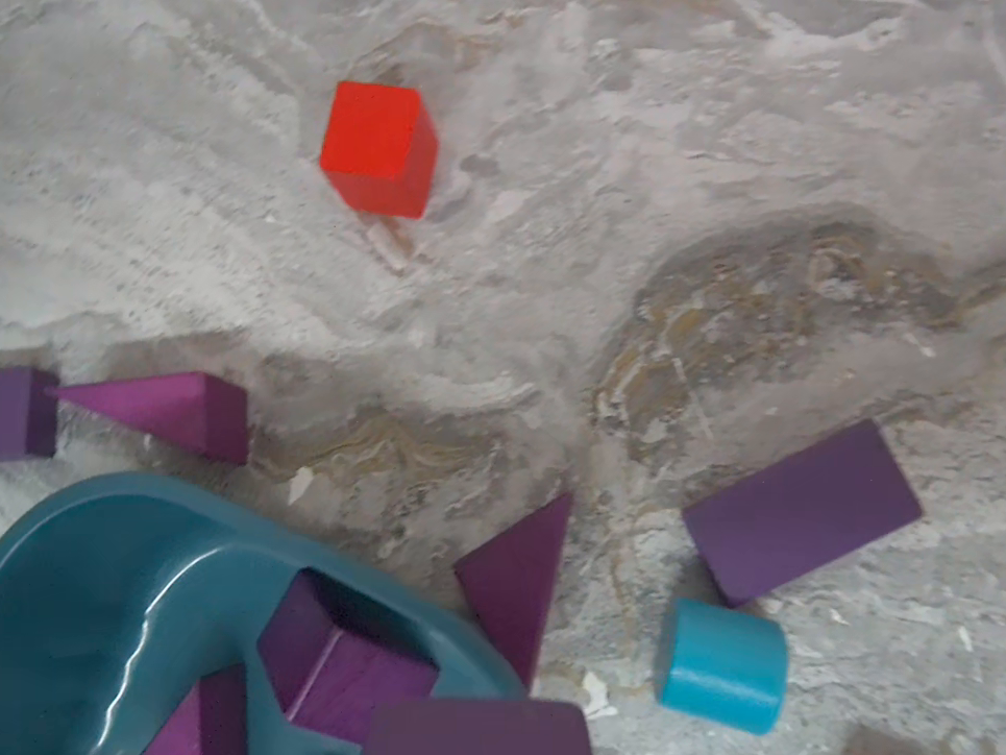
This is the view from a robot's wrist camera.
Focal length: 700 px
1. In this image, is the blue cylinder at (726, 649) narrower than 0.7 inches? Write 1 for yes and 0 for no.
0
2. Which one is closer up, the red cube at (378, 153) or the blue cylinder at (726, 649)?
The nearer one is the blue cylinder.
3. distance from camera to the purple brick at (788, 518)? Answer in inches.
Roughly 8.1 inches from the viewpoint.
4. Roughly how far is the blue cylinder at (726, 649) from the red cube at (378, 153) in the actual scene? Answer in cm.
Best guess: 17.6 centimeters.
